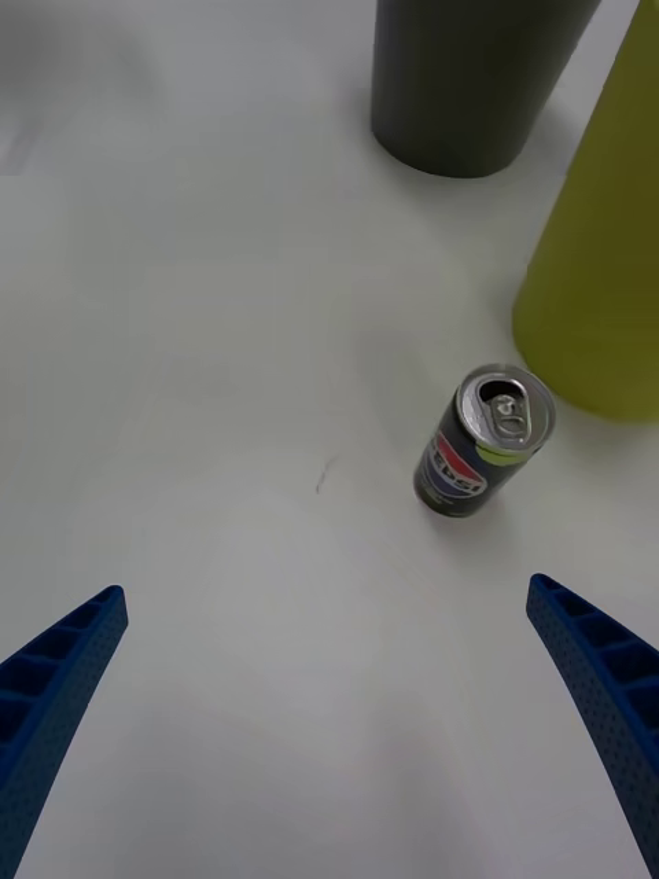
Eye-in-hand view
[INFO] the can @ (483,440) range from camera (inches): 10.4
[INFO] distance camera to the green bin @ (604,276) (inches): 12.2
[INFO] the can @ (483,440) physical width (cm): 4.8
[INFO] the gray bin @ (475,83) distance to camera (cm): 42.5
